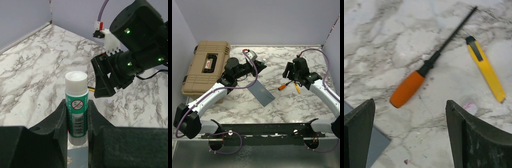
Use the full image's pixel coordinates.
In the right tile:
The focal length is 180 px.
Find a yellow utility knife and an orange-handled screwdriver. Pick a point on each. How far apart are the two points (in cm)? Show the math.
Yellow utility knife: pixel (486, 68), depth ≈ 25.4 cm
Orange-handled screwdriver: pixel (408, 88), depth ≈ 26.8 cm
Gap in the image plane ≈ 11.5 cm
Depth gap = 26.8 - 25.4 = 1.4 cm
Total distance = sqrt(gap in the image plane^2 + depth gap^2) = sqrt(11.5^2 + 1.4^2) = 11.6 cm
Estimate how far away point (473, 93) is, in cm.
27.2
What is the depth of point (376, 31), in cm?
29.0
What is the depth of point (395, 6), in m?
0.277
